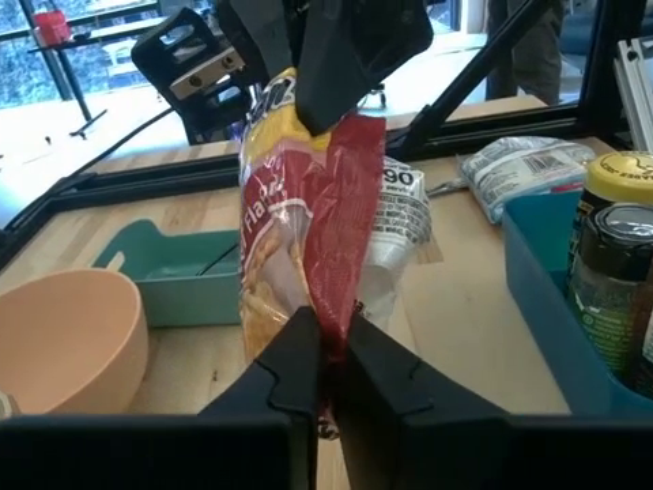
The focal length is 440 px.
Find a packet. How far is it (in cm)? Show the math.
Position in the image: (524, 165)
Opposite edges: (473, 192), (580, 144)
Size in pixels = sqrt((580 - 473)^2 + (192 - 144)^2) = 117 px
Real size ≈ 10.7 cm
Distance = focal length * real size / size in pixels = 440 * 10.7 / 117 = 40.2 cm
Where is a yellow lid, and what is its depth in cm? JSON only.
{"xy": [642, 177], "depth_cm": 24.0}
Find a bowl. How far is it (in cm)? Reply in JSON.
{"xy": [49, 346], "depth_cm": 34.0}
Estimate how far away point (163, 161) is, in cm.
72.6
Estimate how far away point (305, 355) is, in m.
0.08
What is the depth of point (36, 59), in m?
3.86
